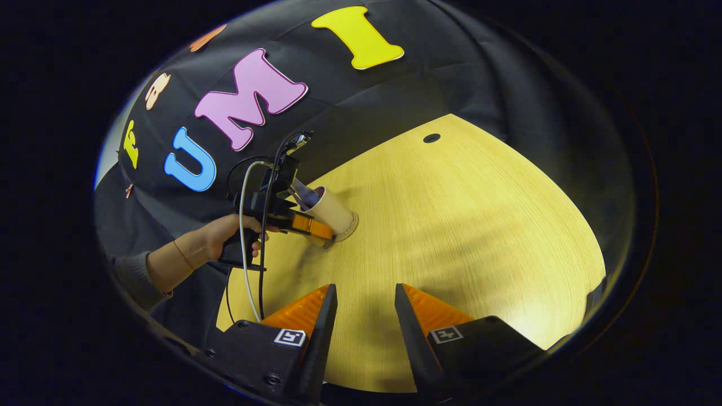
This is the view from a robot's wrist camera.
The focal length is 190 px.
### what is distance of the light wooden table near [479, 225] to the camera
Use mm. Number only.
223

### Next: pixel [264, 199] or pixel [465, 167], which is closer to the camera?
pixel [264, 199]

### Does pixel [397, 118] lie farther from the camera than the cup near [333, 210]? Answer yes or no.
Yes.

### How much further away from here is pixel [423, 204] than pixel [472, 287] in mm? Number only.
143

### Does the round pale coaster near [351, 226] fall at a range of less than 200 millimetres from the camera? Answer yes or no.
No.

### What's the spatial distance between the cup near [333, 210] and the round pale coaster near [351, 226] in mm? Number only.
61

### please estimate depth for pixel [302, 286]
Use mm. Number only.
341

